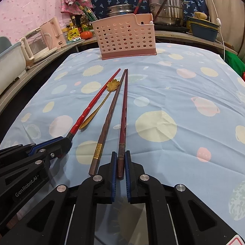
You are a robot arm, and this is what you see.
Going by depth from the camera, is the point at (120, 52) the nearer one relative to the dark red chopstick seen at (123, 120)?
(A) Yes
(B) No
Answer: B
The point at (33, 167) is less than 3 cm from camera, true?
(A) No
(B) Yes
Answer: A
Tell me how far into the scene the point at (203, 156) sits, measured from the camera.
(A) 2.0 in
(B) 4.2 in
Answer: B
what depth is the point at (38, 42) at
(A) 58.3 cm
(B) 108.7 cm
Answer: A
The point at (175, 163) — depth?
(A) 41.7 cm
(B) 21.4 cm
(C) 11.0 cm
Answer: C
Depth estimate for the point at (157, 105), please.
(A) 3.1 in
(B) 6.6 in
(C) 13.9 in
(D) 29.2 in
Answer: B
